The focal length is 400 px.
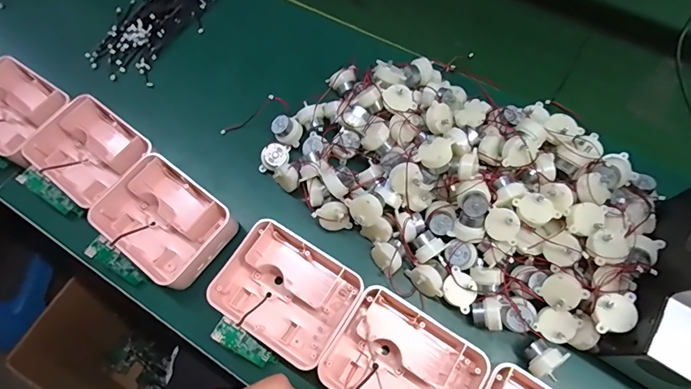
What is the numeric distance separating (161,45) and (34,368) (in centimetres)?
88.0

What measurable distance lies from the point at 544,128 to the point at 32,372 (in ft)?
3.912

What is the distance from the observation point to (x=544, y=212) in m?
0.385

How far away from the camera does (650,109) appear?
1.661 feet

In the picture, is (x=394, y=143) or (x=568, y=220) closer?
(x=568, y=220)

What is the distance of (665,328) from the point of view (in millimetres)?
314

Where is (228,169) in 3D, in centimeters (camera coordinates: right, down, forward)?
(-14.0, -3.0, 47.9)

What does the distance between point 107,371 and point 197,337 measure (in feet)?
2.725

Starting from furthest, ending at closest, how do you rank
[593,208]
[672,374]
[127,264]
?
[127,264], [593,208], [672,374]

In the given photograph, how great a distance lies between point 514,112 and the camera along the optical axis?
0.446 meters

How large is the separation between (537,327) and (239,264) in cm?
29.8

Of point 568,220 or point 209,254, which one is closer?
point 568,220

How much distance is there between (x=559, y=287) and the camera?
36.6 centimetres

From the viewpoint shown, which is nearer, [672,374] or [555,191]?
[672,374]

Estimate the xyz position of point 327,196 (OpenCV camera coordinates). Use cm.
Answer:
(-2.0, 0.2, 43.8)

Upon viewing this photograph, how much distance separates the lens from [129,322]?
3.429 feet

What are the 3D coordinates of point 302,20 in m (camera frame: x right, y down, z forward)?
(-0.063, -0.254, 0.587)

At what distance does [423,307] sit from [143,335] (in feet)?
3.038

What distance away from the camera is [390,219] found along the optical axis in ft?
1.394

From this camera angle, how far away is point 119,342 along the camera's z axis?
40.48 inches

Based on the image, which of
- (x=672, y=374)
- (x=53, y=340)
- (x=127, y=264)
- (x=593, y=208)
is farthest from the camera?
(x=53, y=340)

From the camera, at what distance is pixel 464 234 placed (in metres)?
0.403

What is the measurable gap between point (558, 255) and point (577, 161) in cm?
9.8
